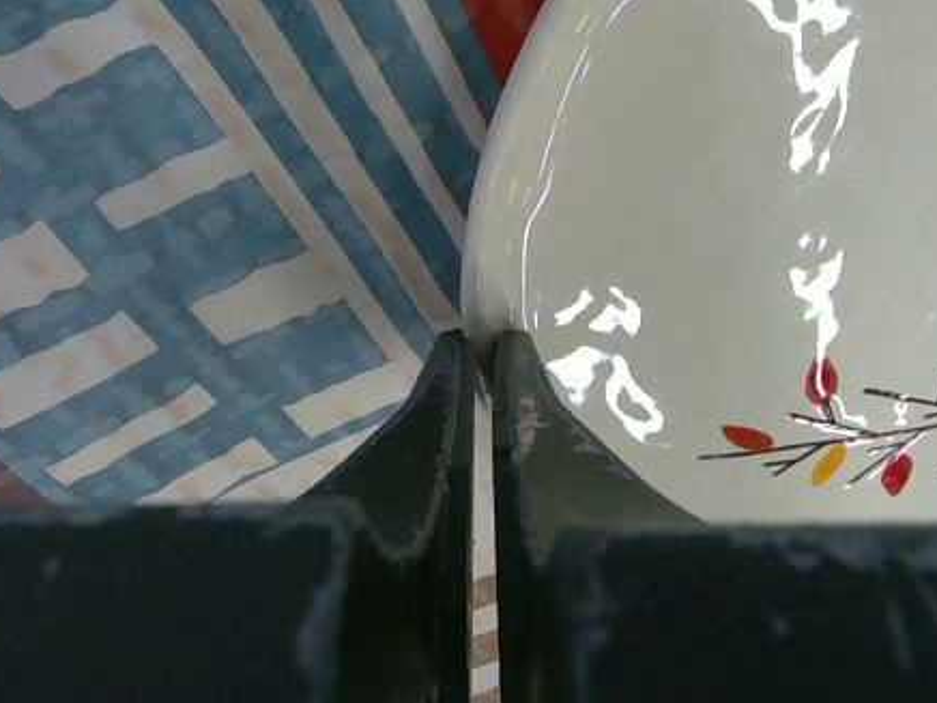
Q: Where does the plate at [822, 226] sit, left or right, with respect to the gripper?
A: Should be right.
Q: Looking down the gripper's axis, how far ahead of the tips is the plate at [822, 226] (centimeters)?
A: Looks like 1.8 cm.
